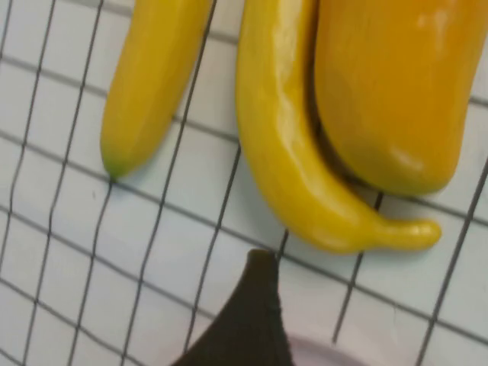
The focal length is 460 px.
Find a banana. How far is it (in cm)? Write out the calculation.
Location: (310, 200)
Endpoints: (244, 14), (371, 248)
Span in the image = √((371 − 244)² + (248 − 14)²) = 266 px
Actual span ≈ 12.5 cm
Depth = focal length × actual span ÷ span in the image = 460 × 12.5 ÷ 266 = 21.6 cm
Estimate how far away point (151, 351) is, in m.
0.29
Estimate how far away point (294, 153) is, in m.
0.21
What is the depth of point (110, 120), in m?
0.26
